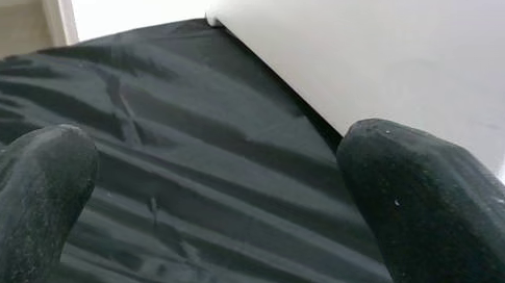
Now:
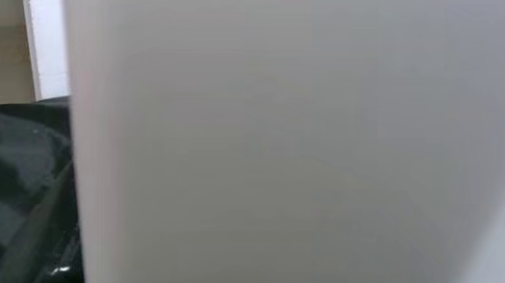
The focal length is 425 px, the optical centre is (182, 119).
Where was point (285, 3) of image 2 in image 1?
out of view
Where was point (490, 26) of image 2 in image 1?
out of view
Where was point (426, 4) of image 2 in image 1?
out of view
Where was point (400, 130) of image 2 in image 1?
out of view
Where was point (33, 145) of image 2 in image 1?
[80, 73]
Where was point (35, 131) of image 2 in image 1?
[79, 64]
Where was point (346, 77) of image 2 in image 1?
out of view
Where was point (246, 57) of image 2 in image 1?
out of view
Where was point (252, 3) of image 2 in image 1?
out of view
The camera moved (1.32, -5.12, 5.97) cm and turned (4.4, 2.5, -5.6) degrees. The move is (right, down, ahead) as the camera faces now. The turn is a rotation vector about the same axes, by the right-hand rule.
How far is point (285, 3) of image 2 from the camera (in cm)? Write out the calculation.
Match in image 1: out of view, so can't triangulate
Estimated depth ≈ 4.1 cm
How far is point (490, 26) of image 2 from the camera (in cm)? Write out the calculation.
Match in image 1: out of view, so can't triangulate
Estimated depth ≈ 4.3 cm
